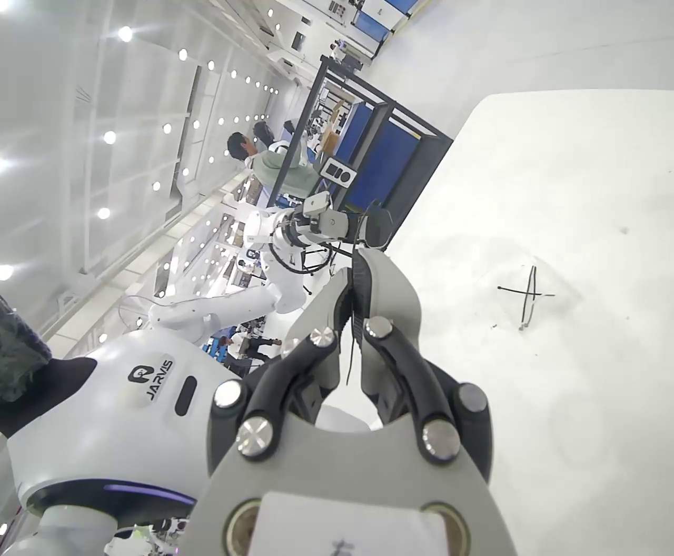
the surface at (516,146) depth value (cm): 49.2
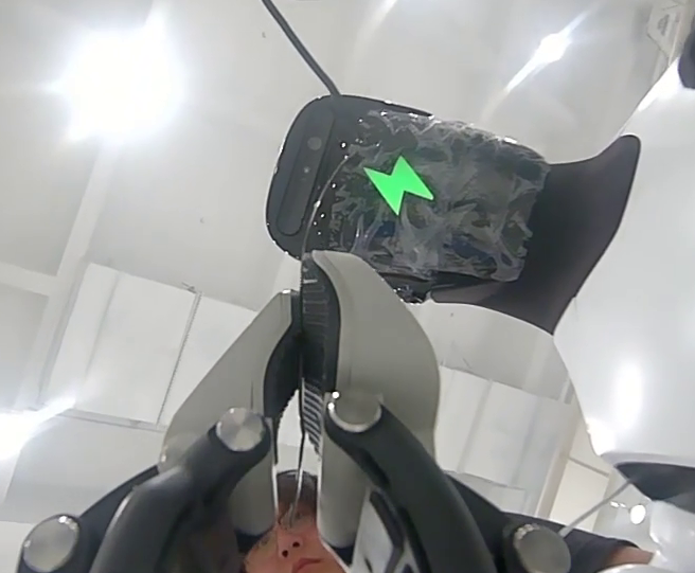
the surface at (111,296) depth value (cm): 387.5
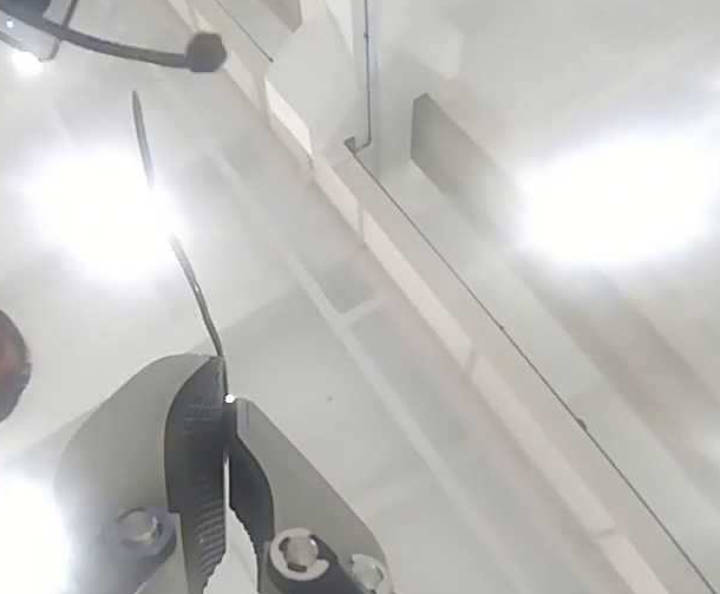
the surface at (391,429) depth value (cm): 482.5
